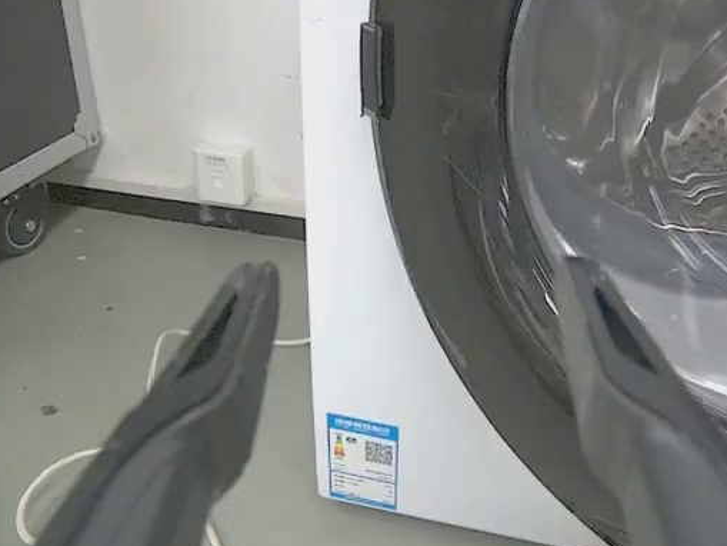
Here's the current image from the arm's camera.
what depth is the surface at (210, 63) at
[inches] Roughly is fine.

45

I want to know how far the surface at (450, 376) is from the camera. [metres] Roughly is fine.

0.59

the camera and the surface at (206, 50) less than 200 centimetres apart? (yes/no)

Yes.

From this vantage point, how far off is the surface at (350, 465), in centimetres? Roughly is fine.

68

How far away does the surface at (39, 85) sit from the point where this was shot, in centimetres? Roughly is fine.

112

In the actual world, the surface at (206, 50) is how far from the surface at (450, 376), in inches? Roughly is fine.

31

